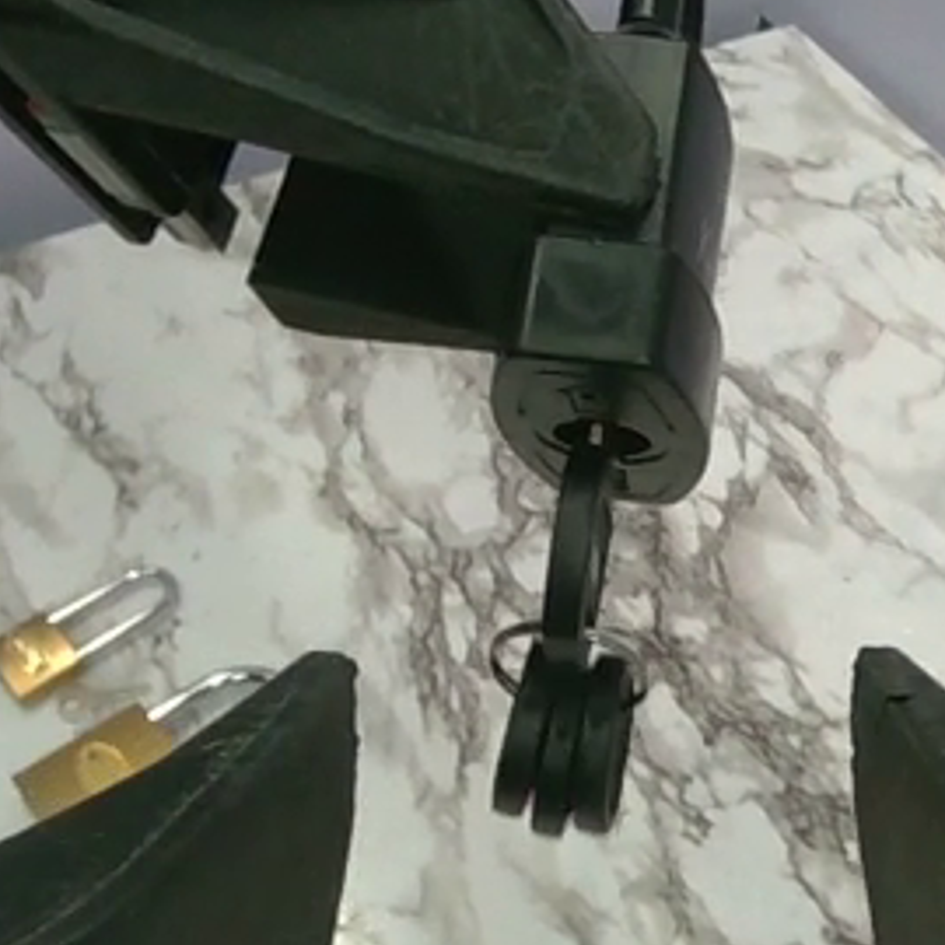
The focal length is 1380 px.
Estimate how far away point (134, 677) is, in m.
0.529
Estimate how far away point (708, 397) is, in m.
0.179
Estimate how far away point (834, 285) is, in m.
0.710
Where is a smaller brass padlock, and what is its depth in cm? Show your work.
Location: (36, 652)
Edge pixels: (2, 675), (170, 575)
Span in the image = sqrt((170 - 2)^2 + (675 - 575)^2) = 196 px
Real span: about 7.3 cm
Distance = focal length * real span / span in the image = 1380 * 7.3 / 196 = 51.4 cm
